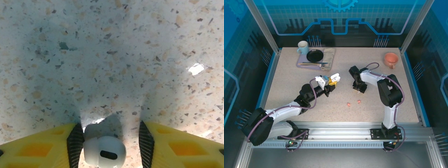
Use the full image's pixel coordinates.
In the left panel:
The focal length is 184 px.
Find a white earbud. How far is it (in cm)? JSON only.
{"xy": [104, 153], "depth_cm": 8.5}
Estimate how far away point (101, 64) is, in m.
0.082
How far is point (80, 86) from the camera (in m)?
0.085
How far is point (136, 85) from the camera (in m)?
0.086
